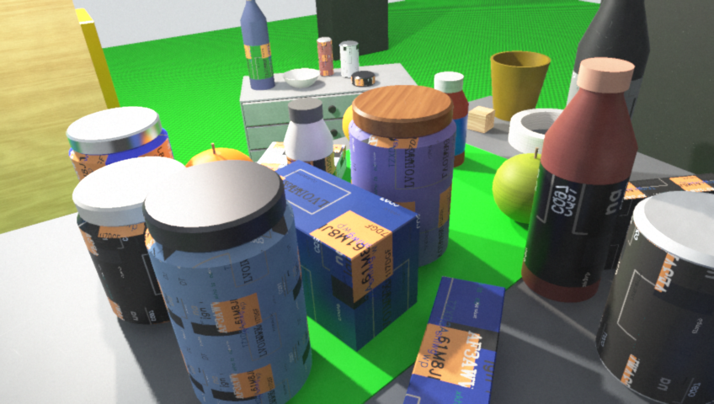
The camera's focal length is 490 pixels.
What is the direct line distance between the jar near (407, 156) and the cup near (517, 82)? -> The distance from the jar near (407, 156) to the cup near (517, 82) is 0.348 metres.
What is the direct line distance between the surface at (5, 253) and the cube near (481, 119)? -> The distance from the surface at (5, 253) to the cube near (481, 119) is 0.535 metres.
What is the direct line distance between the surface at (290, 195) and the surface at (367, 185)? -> The distance from the surface at (290, 195) to the surface at (367, 185) is 0.058 metres.
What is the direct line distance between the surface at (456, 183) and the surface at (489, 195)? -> The distance from the surface at (456, 183) to the surface at (489, 195) is 0.039 metres.
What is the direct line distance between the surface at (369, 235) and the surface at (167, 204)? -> The distance from the surface at (369, 235) to the surface at (167, 204) is 0.125 metres.
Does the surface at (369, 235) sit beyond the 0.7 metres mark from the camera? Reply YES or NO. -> NO.
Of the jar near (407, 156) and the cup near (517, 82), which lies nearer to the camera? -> In this photo, of the jar near (407, 156) and the cup near (517, 82), the one closer to the camera is the jar.
